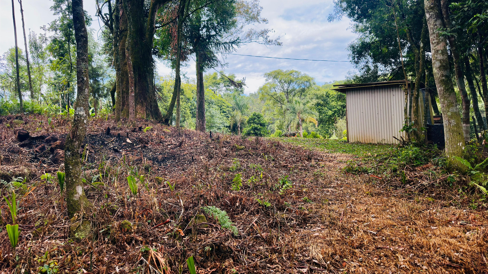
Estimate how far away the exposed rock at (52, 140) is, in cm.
499.2
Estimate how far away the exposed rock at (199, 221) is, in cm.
252.1
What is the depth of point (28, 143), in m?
4.79
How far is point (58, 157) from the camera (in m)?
4.22
